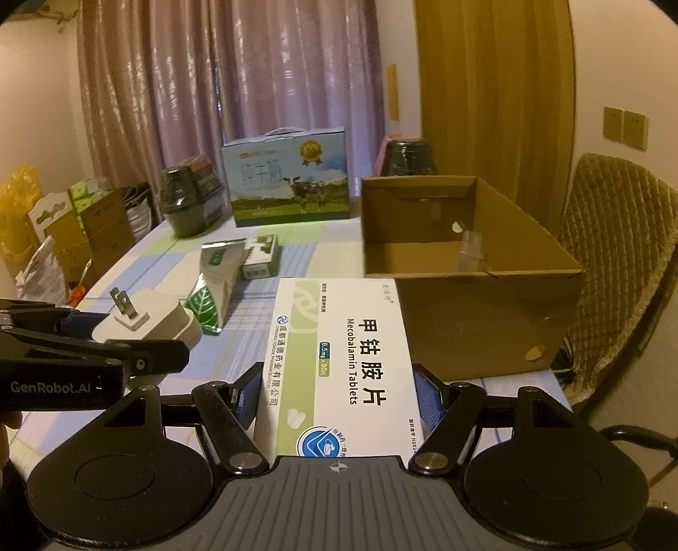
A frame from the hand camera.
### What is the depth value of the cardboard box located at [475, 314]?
257mm.

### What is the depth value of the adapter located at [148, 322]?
164mm.

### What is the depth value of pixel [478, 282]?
239mm.

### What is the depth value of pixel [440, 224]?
549mm.

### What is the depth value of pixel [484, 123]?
695mm.

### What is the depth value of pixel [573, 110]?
628mm.

